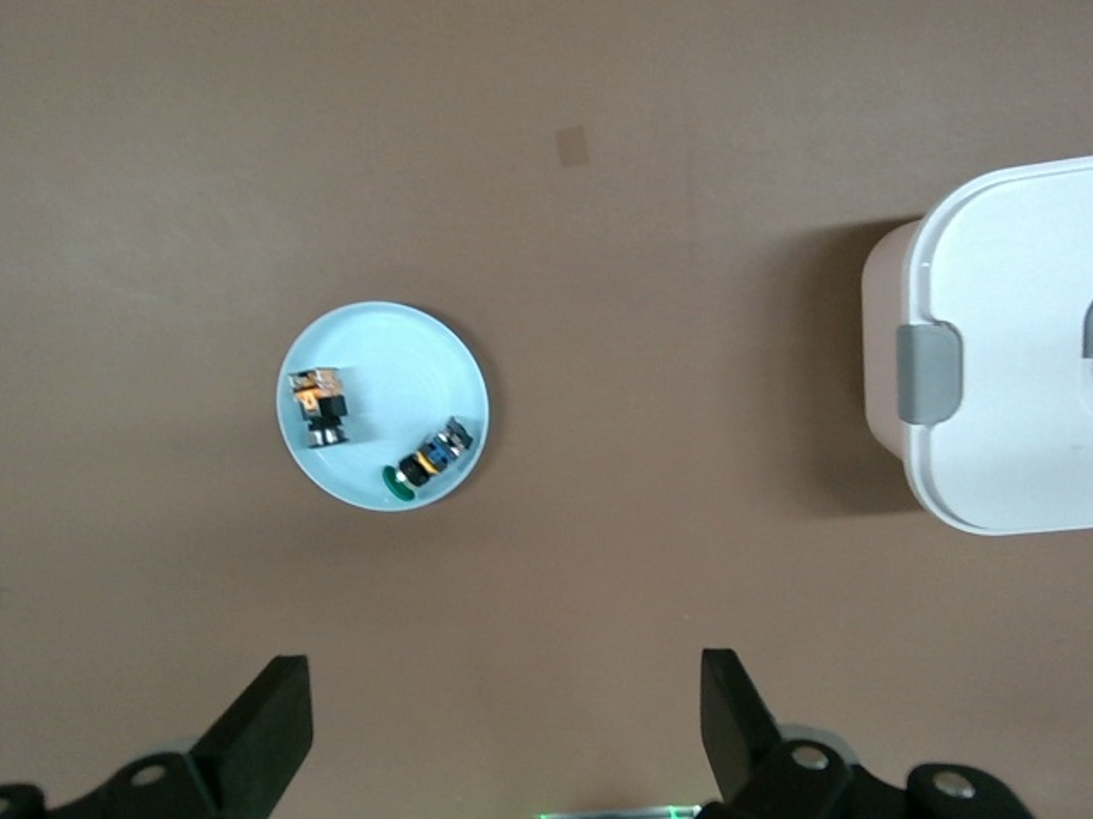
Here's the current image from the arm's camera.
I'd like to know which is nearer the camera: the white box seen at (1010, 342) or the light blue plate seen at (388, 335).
the white box
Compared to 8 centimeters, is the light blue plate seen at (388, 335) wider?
yes
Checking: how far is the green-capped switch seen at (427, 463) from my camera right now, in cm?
approximately 55.5 centimeters
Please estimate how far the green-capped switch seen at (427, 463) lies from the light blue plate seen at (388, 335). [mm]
approximately 117 millimeters
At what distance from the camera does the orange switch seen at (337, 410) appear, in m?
approximately 0.569 meters
